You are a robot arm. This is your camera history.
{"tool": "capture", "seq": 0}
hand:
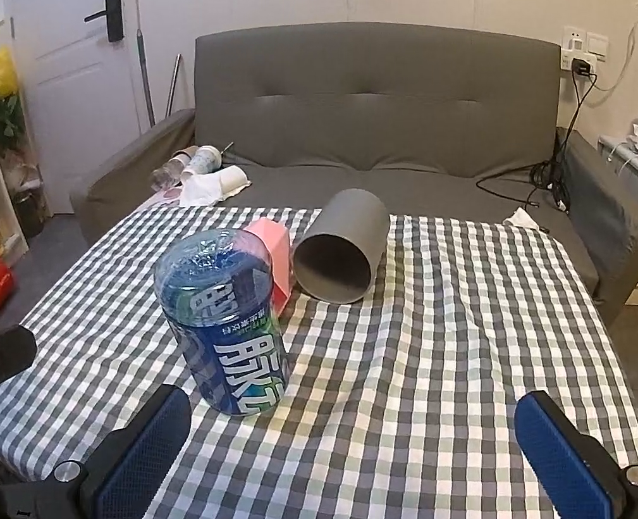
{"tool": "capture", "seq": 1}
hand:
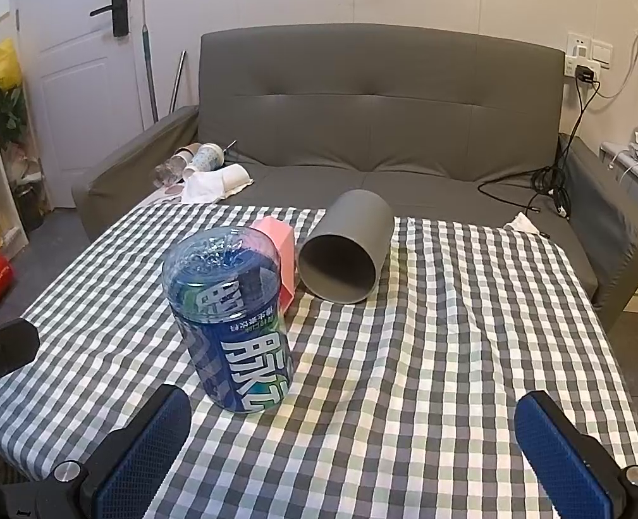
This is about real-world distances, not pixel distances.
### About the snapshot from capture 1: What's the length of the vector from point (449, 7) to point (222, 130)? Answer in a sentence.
distance from point (449, 7) to point (222, 130) is roughly 82.6 centimetres

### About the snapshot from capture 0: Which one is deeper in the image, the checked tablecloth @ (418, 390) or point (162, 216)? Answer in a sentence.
Between point (162, 216) and the checked tablecloth @ (418, 390), the object deeper in the scene is point (162, 216).

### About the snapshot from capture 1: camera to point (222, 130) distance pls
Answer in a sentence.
By my estimate, point (222, 130) is 122.0 centimetres from the camera.

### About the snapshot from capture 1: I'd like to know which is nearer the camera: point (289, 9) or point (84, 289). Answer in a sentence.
For point (289, 9) versus point (84, 289), closer to the camera is point (84, 289).

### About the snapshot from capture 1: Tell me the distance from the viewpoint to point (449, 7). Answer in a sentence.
Along the camera's viewing axis, point (449, 7) is 96.8 centimetres out.

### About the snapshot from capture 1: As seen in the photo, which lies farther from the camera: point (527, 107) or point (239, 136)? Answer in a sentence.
Measured from the camera, the farther of point (527, 107) and point (239, 136) is point (239, 136).

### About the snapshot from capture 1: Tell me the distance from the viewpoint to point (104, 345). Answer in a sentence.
Seen from the camera, point (104, 345) lies at a depth of 30.3 centimetres.

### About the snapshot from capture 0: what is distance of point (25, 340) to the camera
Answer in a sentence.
The camera is separated from point (25, 340) by 12.4 centimetres.

